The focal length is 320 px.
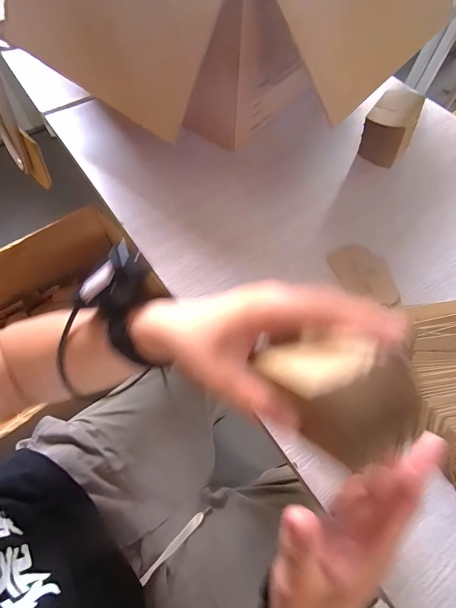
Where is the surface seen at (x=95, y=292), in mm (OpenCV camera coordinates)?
(-110, -10, 261)

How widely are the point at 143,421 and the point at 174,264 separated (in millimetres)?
258

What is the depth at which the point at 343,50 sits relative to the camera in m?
0.518

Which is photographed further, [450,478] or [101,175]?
[101,175]

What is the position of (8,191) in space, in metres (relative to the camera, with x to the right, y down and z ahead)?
(-1.156, -0.592, 1.656)

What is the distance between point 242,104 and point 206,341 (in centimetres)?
39.9

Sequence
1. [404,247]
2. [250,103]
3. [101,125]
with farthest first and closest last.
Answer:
[101,125] → [250,103] → [404,247]

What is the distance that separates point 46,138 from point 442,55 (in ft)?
6.263

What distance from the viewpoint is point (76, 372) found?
0.319 metres

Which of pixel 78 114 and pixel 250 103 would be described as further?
pixel 78 114

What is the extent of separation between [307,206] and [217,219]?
0.135 m

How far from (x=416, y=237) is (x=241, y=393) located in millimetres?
373

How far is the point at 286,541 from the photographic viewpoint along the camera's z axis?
0.181 m

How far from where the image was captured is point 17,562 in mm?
283

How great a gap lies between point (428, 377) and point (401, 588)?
0.610 ft

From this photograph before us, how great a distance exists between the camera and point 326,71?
0.533m

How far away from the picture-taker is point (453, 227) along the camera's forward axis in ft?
1.476

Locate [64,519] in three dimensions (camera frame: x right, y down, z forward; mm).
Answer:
(-216, 284, 416)

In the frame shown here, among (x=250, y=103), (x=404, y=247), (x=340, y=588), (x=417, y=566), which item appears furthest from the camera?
(x=250, y=103)

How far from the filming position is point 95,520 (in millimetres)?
423

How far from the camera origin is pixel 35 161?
2.689 ft

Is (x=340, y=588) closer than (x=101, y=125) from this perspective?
Yes

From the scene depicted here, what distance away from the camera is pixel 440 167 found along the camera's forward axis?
504 millimetres
